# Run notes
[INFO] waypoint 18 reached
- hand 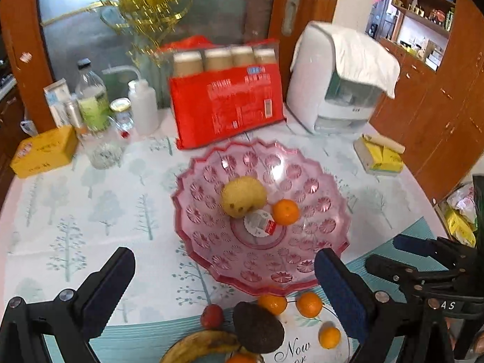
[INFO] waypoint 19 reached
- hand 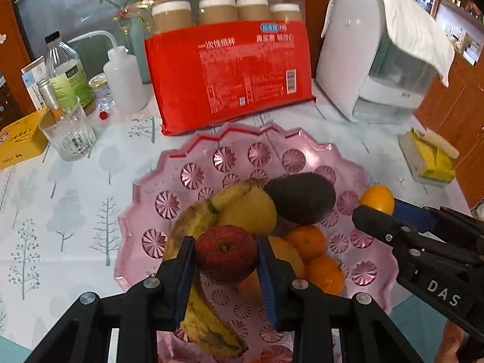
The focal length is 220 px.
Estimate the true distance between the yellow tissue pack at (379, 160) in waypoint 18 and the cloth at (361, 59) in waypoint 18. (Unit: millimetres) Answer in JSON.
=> {"value_mm": 252}
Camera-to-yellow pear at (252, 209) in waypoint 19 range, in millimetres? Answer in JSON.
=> {"value_mm": 189}
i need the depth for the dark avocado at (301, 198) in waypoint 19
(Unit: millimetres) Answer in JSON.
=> {"value_mm": 204}
